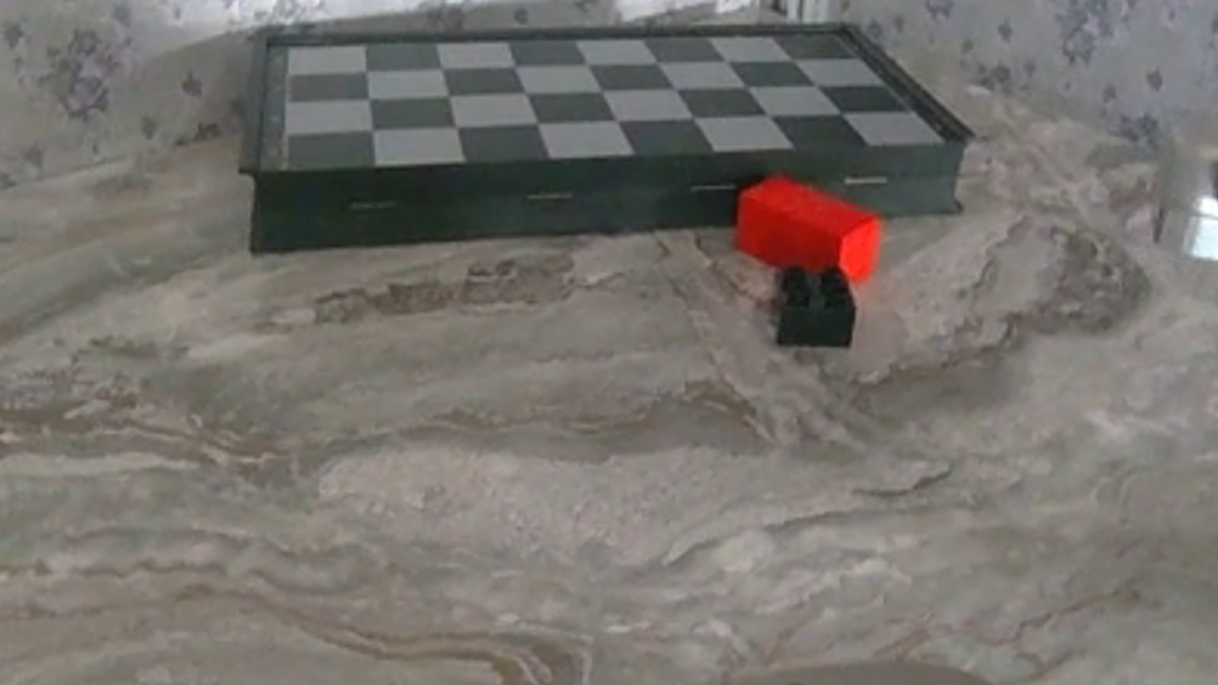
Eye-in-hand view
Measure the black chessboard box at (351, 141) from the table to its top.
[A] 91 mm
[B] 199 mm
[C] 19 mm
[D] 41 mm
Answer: D
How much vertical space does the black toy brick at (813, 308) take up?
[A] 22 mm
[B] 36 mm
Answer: A
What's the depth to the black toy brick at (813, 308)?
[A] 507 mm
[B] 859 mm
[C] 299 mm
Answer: A
